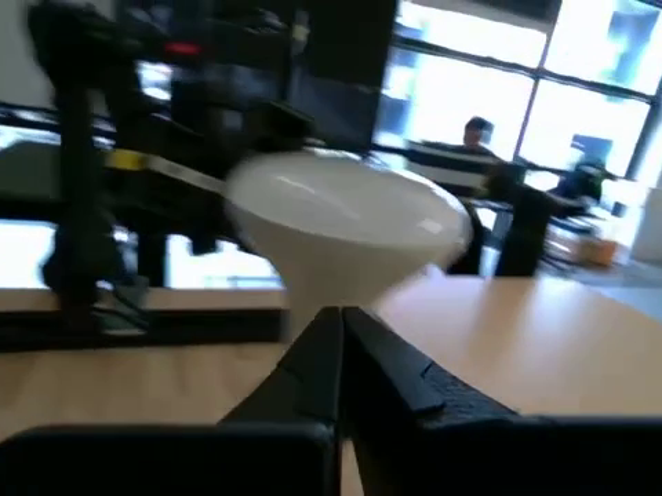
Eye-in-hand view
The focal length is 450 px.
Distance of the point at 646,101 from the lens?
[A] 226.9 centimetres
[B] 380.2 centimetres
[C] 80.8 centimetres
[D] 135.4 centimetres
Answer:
B
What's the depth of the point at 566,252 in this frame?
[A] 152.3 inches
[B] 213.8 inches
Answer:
A
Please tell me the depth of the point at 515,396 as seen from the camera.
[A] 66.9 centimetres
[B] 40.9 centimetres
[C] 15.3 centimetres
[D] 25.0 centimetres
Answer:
A
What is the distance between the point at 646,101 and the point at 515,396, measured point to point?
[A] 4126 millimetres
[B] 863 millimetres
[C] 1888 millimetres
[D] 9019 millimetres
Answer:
A
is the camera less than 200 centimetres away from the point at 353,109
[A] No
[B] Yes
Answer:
A
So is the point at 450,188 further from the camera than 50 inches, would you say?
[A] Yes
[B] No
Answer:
A
